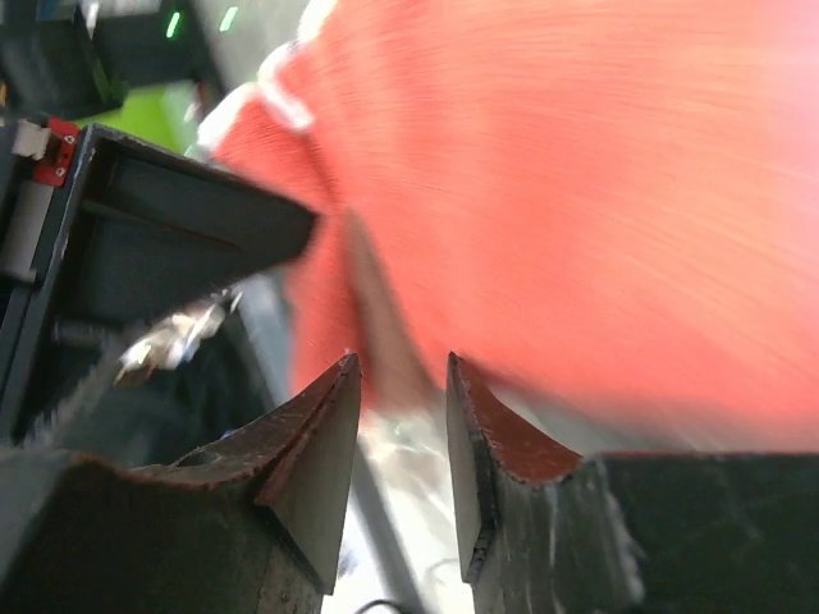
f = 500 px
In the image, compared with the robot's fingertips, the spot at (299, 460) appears lower.
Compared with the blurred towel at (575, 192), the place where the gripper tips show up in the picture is lower.
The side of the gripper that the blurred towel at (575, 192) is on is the right.
